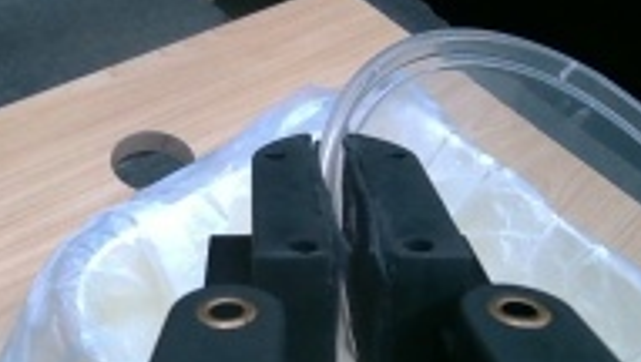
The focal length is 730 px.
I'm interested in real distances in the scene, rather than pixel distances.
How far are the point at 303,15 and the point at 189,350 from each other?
0.515m

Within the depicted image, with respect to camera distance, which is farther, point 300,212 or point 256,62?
point 256,62

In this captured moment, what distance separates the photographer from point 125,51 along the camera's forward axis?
1.432 metres

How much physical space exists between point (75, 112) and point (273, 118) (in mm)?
222

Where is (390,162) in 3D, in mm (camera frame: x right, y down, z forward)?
(10, -3, 107)

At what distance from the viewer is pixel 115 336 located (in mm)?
196

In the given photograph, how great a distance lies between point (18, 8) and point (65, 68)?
8.19 inches

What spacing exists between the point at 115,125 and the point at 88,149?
2.6cm

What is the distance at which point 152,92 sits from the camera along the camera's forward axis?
463 mm

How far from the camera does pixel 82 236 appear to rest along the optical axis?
211 millimetres

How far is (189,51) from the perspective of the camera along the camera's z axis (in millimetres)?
498

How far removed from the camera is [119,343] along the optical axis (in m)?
0.195

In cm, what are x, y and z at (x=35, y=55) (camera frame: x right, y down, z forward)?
(-55.4, -24.4, 136.4)

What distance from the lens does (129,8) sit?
1527 mm

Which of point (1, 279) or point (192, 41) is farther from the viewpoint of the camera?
point (192, 41)

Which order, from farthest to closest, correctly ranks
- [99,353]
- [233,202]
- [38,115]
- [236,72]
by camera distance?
[236,72] → [38,115] → [233,202] → [99,353]

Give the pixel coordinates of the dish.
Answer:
(622, 129)

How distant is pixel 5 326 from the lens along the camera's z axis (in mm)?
335

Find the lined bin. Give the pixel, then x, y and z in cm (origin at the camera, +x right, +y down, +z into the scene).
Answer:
(119, 273), at (-5.9, 2.7, 20.9)
